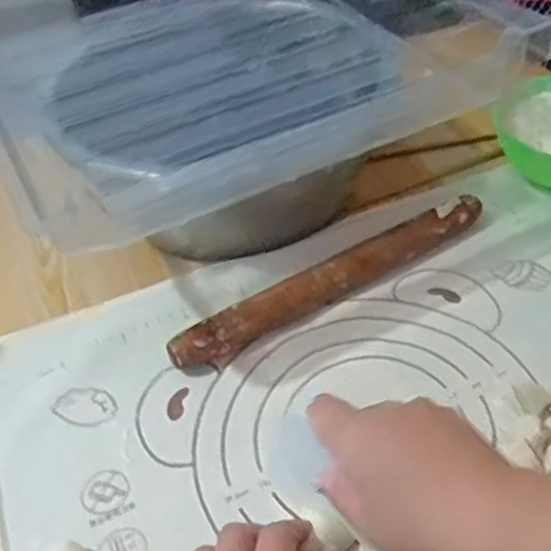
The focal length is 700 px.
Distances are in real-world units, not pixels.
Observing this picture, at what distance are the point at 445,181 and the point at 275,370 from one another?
268 millimetres

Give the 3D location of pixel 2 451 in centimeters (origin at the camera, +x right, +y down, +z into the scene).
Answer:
(-18.0, 11.7, 47.7)

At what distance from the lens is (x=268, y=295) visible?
51.2 centimetres

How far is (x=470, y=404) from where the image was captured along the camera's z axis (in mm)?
464

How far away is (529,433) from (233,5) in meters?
0.48

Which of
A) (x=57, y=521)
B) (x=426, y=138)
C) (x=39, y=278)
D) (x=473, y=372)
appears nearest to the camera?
(x=57, y=521)

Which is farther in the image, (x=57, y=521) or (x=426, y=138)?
(x=426, y=138)

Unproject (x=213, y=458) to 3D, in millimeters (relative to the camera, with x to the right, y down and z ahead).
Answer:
(-40, 118, 454)

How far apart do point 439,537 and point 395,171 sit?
1.384ft

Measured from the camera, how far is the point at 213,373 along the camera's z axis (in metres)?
0.51

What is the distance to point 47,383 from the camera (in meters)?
0.52

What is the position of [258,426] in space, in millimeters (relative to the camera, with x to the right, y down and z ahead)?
(-11, 101, 470)

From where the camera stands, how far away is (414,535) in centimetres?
30.1

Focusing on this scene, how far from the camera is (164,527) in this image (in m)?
0.43

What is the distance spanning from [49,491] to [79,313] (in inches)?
6.10

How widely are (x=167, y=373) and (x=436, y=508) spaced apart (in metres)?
0.26

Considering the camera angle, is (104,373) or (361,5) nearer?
(104,373)

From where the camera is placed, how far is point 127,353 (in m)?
0.53

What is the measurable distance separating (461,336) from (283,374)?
13.3 centimetres

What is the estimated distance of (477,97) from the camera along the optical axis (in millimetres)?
497

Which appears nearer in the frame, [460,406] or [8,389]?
[460,406]

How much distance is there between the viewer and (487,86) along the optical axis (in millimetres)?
489

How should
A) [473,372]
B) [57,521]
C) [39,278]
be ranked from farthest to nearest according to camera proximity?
1. [39,278]
2. [473,372]
3. [57,521]
